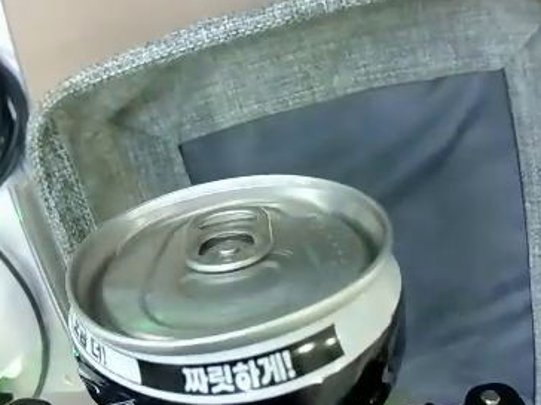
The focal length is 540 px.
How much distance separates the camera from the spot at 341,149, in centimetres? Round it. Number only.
25
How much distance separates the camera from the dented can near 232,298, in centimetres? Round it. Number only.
10
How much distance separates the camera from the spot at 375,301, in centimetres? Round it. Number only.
10
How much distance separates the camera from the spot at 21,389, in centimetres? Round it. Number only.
49
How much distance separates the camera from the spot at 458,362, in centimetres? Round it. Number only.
28
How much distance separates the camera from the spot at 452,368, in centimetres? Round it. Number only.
28
